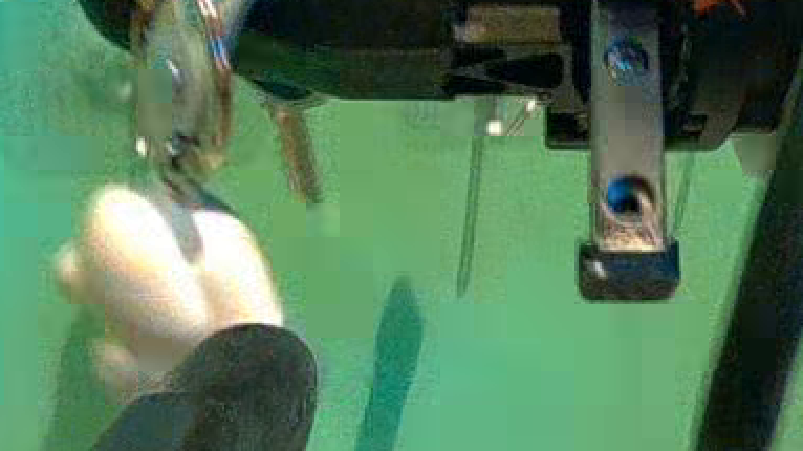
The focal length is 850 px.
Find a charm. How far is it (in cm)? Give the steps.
Position in the image: (164, 275)
Edges: (89, 307), (248, 227)
Apparent size = sqrt((248 - 89)**2 + (307 - 227)**2) = 178 px
Real size ~ 2.8 cm
Distance = focal length * real size / apparent size = 850 * 2.8 / 178 = 13.4 cm
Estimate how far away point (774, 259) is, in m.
0.09
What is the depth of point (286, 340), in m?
0.10
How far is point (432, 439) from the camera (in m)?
0.29
